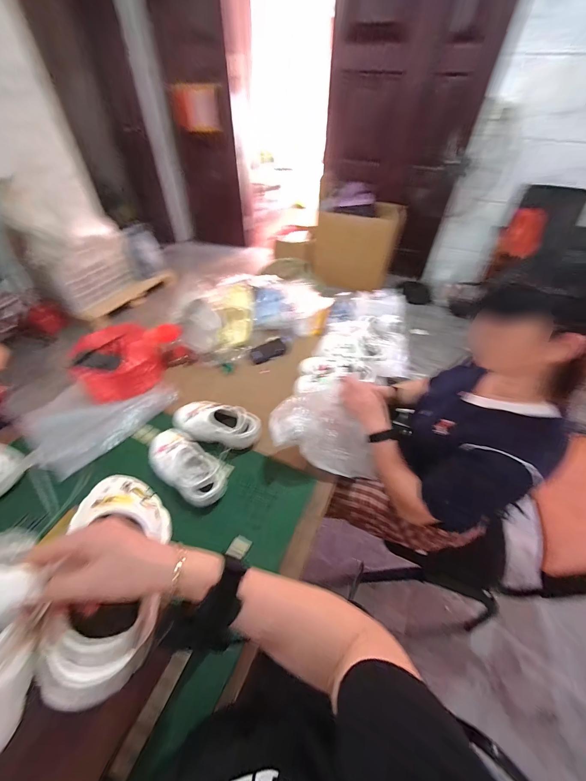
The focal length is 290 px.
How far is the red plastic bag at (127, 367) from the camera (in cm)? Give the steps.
Edges: (70, 371), (184, 350)
Physical size parallel to the image plane ≈ 42.0 cm
Apparent size = √((184 - 70)² + (371 - 350)²) = 116 px
Distance = focal length · physical size / apparent size = 290 · 42.0 / 116 = 105.0 cm
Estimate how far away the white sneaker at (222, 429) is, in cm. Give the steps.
Edges: (173, 413), (260, 434)
Physical size parallel to the image plane ≈ 26.7 cm
Apparent size = √((260 - 173)² + (434 - 413)²) = 89 px
Distance = focal length · physical size / apparent size = 290 · 26.7 / 89 = 87.0 cm
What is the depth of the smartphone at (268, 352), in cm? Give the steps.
Edges: (248, 358), (287, 343)
Physical size parallel to the image plane ≈ 16.8 cm
Apparent size = √((287 - 248)² + (358 - 343)²) = 42 px
Distance = focal length · physical size / apparent size = 290 · 16.8 / 42 = 116.0 cm
